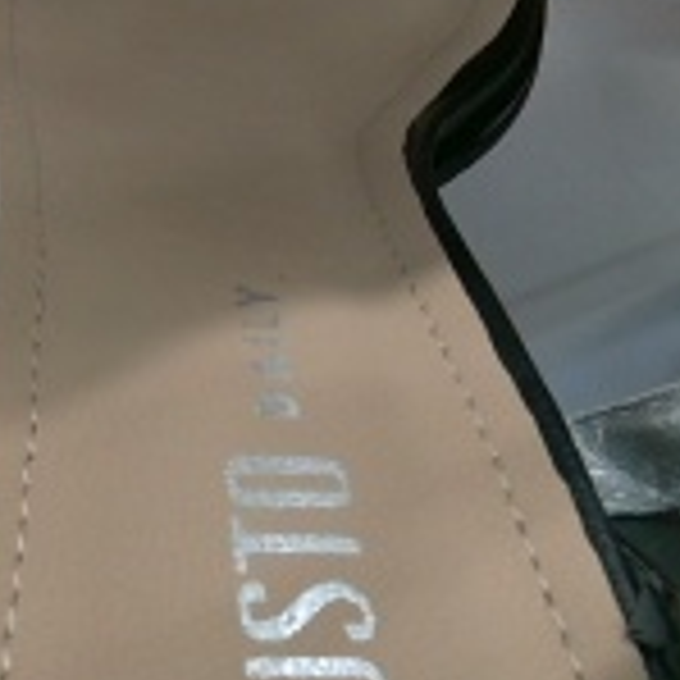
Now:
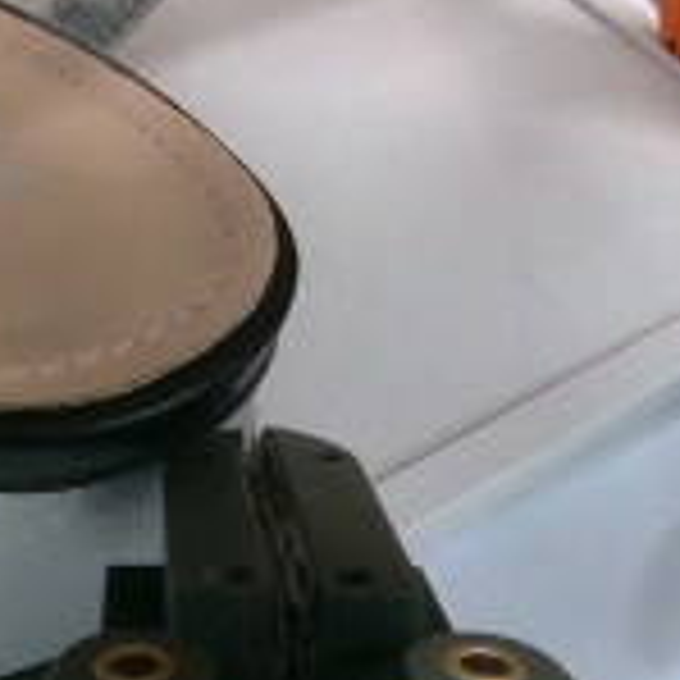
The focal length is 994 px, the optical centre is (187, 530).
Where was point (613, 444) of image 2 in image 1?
out of view
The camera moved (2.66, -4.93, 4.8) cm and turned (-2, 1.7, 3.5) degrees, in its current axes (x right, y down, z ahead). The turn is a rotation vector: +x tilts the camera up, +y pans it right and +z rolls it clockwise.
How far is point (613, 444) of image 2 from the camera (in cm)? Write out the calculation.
Same point in image 1: out of view, so can't triangulate
Depth by eye ≈ 16.3 cm
